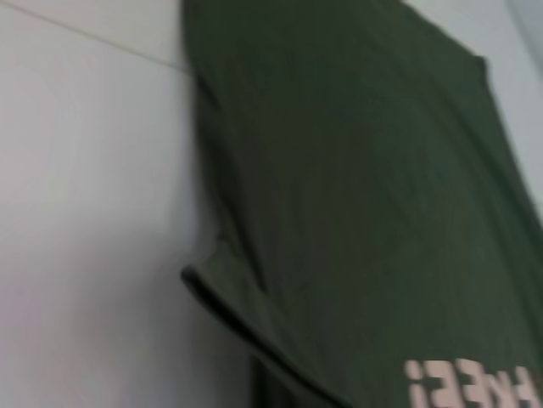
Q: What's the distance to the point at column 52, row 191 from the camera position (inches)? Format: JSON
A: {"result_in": 10.0}
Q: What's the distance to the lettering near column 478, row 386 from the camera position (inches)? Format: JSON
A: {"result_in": 15.6}
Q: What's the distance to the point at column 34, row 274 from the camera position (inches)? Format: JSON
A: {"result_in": 9.0}
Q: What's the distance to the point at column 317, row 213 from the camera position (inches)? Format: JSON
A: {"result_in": 14.5}
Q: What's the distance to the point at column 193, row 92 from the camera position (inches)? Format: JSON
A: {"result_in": 13.8}
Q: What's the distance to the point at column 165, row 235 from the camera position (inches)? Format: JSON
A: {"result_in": 11.1}
